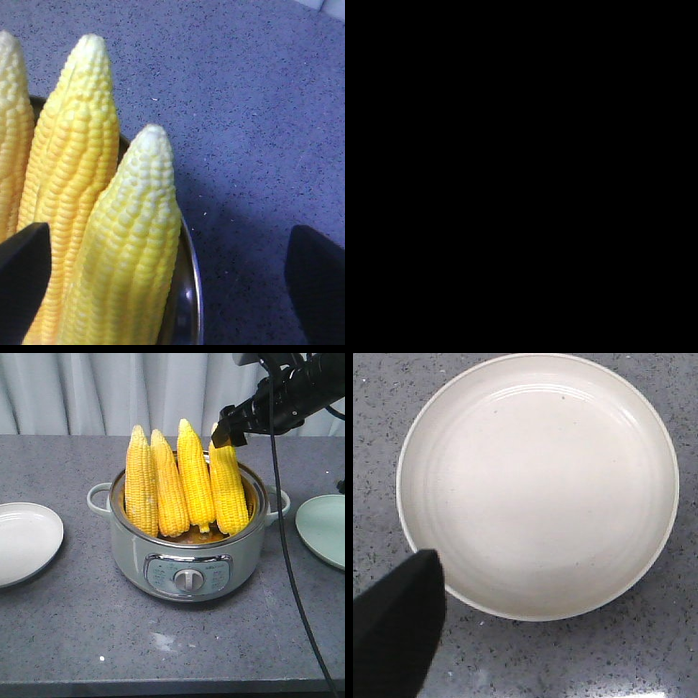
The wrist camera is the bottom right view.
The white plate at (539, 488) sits 9.1 in from the gripper's fingertips.
